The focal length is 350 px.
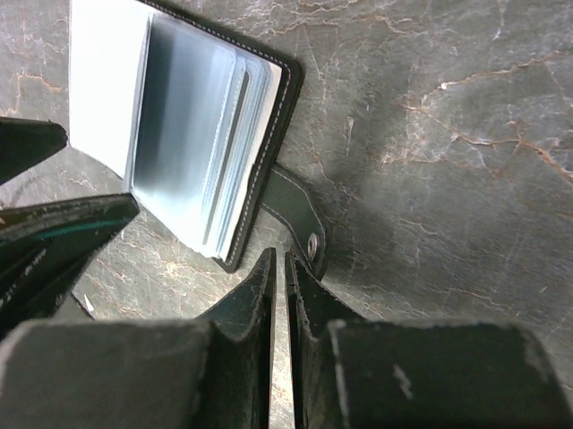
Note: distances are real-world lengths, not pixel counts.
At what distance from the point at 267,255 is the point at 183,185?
0.071m

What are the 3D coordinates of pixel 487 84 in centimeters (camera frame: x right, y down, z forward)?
(5.7, -3.7, 9.7)

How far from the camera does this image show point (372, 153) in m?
0.122

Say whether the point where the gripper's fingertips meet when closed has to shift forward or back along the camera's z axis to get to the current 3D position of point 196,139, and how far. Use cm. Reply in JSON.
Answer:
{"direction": "forward", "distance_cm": 1.9}

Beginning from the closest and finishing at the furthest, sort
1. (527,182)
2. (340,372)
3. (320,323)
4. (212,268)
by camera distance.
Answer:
(340,372)
(320,323)
(527,182)
(212,268)

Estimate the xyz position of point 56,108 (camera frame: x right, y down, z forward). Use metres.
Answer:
(-0.173, -0.082, 0.263)

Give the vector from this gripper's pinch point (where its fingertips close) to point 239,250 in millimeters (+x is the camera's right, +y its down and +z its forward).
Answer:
(-20, -1, 21)

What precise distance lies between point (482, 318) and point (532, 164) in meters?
0.050

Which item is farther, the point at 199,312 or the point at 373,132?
the point at 199,312

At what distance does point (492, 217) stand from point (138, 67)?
0.182 m

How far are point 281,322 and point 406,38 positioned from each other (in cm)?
12.6

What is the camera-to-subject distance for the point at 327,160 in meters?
0.133

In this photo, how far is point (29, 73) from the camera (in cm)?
27.9

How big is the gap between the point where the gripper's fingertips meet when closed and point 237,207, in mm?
32

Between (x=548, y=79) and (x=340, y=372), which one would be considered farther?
(x=548, y=79)

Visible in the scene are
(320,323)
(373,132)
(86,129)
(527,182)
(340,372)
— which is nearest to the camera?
(340,372)

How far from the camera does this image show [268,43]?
138 millimetres

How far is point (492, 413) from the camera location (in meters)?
0.029

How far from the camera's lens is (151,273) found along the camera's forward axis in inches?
9.05

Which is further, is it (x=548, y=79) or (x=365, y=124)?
(x=365, y=124)

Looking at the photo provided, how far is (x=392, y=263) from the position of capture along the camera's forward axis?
126 millimetres

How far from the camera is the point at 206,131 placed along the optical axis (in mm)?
163

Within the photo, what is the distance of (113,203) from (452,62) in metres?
0.131

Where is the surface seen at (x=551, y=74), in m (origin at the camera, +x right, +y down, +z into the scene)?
(0.068, -0.036, 0.089)

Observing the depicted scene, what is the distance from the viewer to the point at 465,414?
2.9cm

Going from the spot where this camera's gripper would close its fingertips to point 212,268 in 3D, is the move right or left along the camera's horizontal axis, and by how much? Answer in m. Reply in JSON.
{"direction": "left", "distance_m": 0.037}

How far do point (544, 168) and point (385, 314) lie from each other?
0.233 feet
